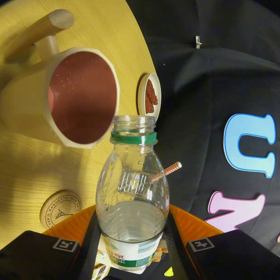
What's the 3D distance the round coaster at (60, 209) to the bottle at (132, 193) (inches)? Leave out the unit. 7.2
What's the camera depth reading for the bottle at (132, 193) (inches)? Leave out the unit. 3.8
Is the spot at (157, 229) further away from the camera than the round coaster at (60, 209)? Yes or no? no
